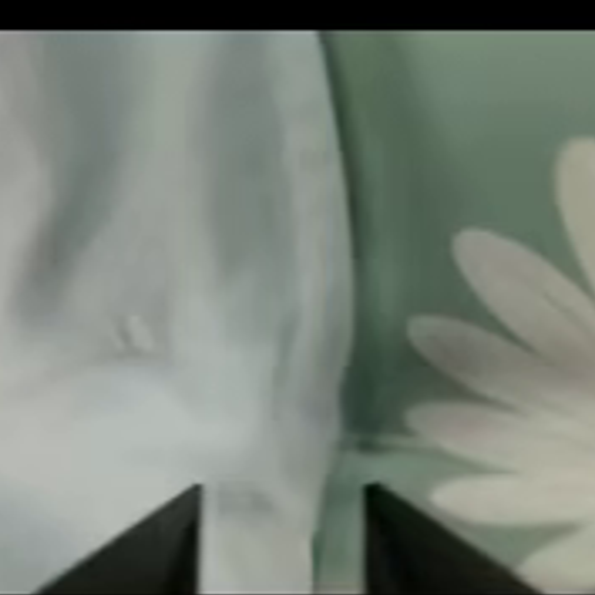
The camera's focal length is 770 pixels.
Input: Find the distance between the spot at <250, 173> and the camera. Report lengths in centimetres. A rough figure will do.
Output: 15 centimetres
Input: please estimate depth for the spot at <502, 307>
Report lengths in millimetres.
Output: 146 millimetres
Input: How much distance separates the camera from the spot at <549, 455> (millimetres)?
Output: 162 millimetres
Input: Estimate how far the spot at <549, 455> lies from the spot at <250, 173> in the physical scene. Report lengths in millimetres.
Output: 85 millimetres
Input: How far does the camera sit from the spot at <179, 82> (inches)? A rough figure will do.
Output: 6 inches
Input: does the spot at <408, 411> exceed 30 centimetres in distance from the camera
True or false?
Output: false
